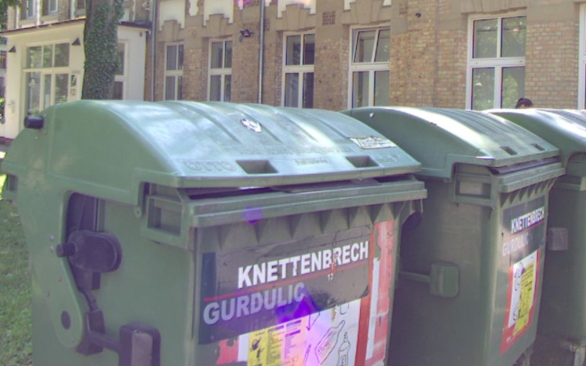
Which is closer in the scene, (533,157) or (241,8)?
(533,157)

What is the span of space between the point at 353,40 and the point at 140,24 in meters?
7.24

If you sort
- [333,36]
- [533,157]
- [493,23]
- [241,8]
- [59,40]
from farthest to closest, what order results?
[59,40], [241,8], [333,36], [493,23], [533,157]

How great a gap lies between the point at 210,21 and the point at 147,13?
122 inches

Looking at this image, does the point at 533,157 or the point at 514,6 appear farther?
the point at 514,6

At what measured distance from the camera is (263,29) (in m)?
16.7

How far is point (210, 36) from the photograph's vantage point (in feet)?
61.1

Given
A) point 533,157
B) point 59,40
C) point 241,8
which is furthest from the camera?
point 59,40

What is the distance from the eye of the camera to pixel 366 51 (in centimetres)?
1562

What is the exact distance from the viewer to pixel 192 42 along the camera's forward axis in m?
18.7

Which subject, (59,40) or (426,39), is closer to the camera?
(426,39)

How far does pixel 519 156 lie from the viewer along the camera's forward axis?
3.11 m

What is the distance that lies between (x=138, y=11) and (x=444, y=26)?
10530mm

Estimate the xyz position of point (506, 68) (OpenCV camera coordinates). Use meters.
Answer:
(4.03, -2.12, 13.32)

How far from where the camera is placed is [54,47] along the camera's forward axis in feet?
77.8

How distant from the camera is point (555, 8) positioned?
11965 mm

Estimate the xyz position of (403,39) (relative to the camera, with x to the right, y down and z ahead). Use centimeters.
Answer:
(223, -281, 1405)

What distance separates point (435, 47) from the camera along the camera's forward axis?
13.4 meters

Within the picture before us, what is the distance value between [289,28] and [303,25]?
18.5 inches

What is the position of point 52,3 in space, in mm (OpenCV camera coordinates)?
(-9207, -6612, 25475)

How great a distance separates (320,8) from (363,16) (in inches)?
51.1

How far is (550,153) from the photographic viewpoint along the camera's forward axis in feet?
11.7

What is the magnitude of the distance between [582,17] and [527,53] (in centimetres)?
109
